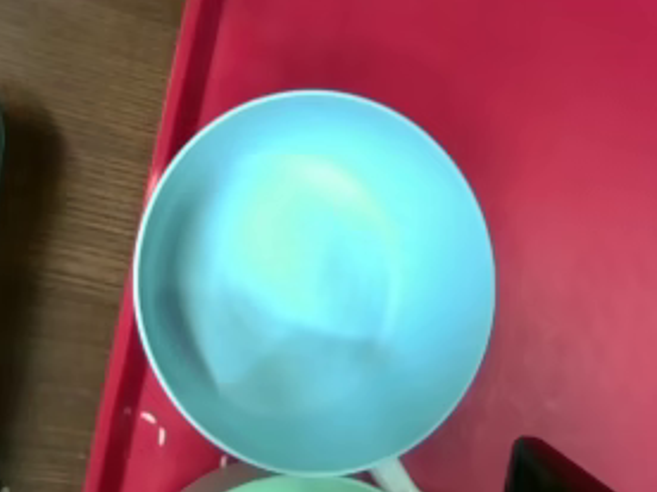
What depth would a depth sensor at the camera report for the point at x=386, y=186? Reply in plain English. From the lens, the point at x=386, y=186 is about 28.3 cm away.
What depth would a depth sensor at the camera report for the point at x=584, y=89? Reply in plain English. From the lens, the point at x=584, y=89 is about 33.0 cm away.
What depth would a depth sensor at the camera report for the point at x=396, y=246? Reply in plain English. From the lens, the point at x=396, y=246 is about 29.6 cm away.
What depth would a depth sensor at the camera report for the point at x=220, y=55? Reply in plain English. From the lens, the point at x=220, y=55 is about 27.8 cm away.
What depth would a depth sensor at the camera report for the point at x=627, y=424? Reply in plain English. From the lens, the point at x=627, y=424 is about 35.3 cm away.
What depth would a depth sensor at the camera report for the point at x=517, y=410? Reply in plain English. From the lens, the point at x=517, y=410 is about 33.4 cm away.
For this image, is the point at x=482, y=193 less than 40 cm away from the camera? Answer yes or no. yes
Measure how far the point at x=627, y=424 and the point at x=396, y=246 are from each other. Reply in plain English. A string stretched from the point at x=627, y=424 to the point at x=396, y=246 would measure 14.2 cm.
